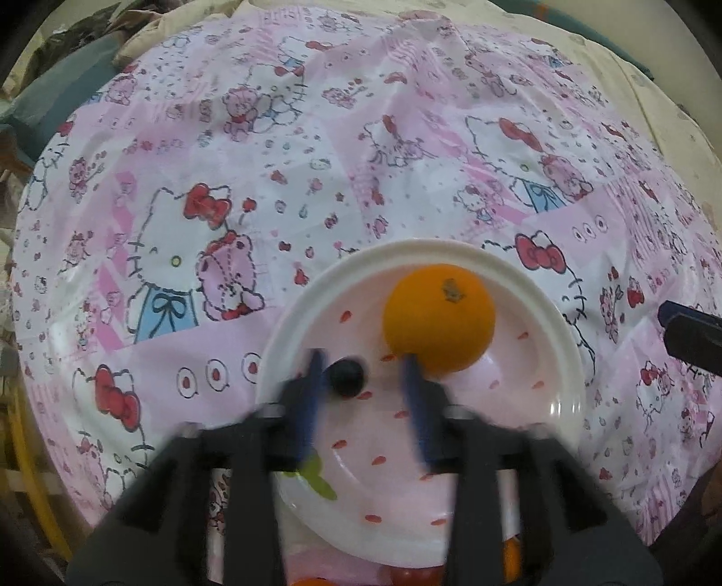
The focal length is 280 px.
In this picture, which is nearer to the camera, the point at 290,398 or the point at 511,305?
the point at 290,398

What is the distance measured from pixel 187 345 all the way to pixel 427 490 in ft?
0.55

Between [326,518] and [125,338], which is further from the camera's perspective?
[125,338]

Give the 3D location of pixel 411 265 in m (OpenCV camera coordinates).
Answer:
(0.031, -0.015, 0.174)

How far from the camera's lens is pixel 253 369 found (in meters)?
0.15

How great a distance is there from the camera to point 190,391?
0.13 metres

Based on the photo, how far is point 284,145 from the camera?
212 mm

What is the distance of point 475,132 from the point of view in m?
0.24

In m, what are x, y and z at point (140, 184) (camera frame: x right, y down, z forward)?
(-0.204, -0.096, 0.180)

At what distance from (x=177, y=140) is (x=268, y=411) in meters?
0.27

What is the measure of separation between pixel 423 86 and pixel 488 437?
0.35 m

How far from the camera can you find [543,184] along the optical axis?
216 millimetres

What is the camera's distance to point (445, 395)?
0.289 feet

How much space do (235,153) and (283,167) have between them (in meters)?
0.06

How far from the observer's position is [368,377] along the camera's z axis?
0.523 ft

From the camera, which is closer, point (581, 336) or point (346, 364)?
point (346, 364)

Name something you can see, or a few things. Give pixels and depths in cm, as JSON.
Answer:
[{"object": "small dark round fruit", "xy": [347, 377], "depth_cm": 14.0}, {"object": "orange", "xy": [438, 316], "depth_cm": 12.9}, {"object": "white plate", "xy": [559, 343], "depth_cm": 14.8}]

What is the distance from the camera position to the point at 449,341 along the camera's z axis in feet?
0.43
